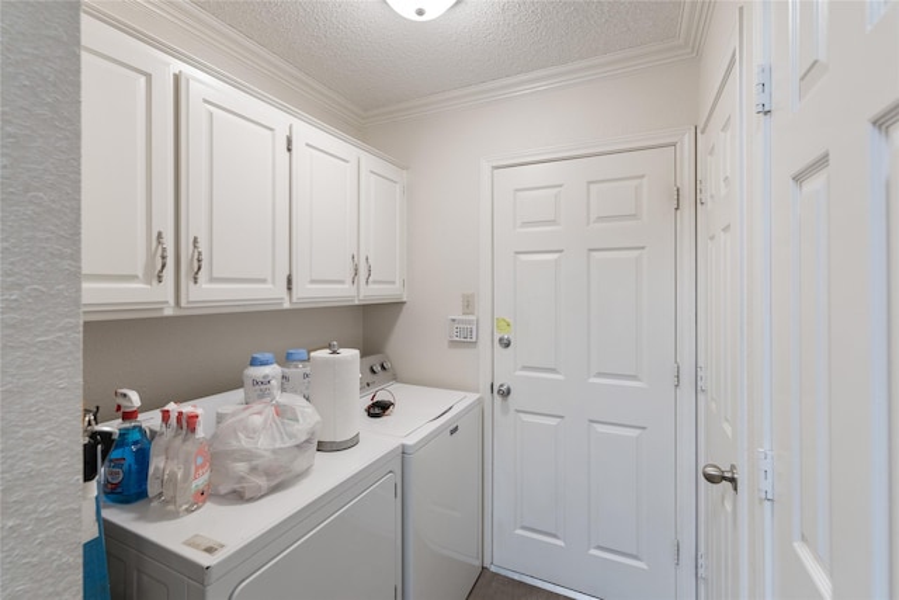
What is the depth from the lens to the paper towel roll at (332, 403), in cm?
128.2
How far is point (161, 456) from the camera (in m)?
0.971
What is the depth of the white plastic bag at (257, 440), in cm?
101.5
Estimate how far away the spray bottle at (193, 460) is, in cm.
93.7
